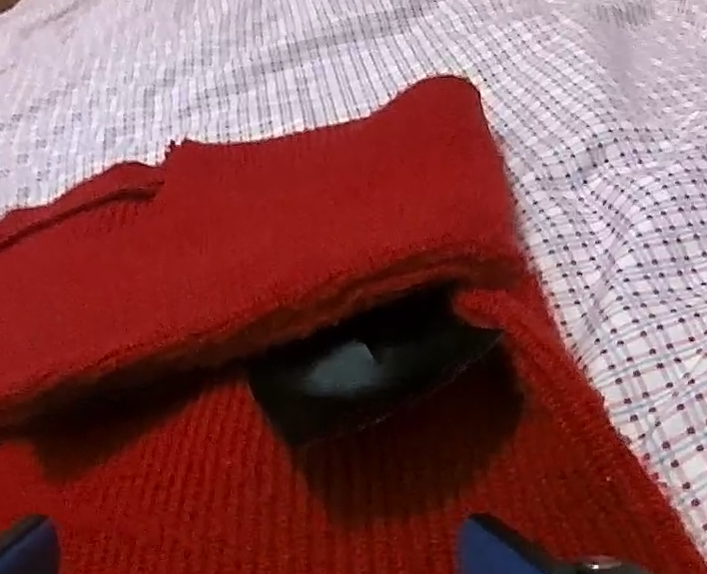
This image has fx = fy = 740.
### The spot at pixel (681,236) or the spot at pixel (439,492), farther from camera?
the spot at pixel (681,236)

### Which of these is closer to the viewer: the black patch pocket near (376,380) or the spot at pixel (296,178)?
the black patch pocket near (376,380)

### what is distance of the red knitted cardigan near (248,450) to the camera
20.2 cm

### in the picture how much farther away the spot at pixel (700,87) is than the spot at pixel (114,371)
9.9 cm

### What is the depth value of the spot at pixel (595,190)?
27.2 cm

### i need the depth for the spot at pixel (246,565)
17.0 cm

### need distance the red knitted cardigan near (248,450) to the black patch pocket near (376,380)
4.1 cm

